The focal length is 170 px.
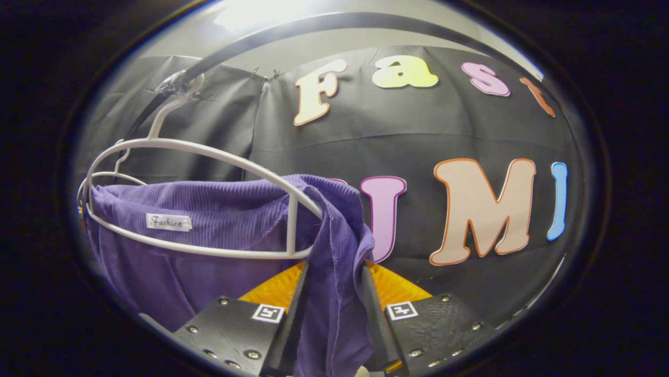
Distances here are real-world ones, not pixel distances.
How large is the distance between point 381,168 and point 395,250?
245mm

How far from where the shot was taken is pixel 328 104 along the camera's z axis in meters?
0.559

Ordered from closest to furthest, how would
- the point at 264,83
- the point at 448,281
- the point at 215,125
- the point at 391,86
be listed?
the point at 448,281
the point at 391,86
the point at 215,125
the point at 264,83

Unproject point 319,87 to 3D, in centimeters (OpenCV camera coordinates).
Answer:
(-6.0, -47.9, 59.2)

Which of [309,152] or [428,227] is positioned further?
[309,152]

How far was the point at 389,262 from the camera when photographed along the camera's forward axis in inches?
15.52

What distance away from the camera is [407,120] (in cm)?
41.9

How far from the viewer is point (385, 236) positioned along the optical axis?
1.339ft

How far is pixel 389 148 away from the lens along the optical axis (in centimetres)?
43.1

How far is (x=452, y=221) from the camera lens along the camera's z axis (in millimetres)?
327

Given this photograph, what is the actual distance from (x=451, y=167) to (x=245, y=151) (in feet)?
2.387

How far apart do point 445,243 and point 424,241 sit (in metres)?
0.058

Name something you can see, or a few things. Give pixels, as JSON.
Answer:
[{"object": "garment", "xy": [216, 219]}]

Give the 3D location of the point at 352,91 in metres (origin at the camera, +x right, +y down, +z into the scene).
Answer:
(0.068, -0.405, 0.527)

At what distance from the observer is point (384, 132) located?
0.445m

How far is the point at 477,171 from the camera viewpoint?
0.298 metres

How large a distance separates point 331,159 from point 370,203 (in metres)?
0.193

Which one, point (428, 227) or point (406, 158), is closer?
point (428, 227)
